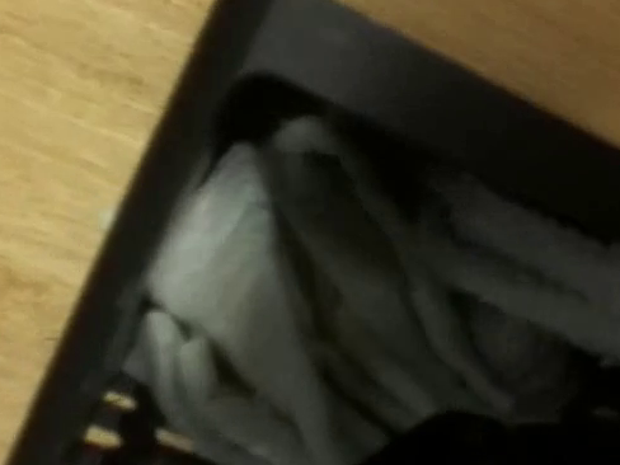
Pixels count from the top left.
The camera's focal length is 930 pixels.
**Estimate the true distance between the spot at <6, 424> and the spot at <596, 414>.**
Approximately 17.1 centimetres

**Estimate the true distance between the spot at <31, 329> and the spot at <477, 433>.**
Approximately 15.5 centimetres

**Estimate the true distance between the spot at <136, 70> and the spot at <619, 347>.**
Approximately 14.1 centimetres

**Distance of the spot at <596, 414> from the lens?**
Approximately 12.2 centimetres

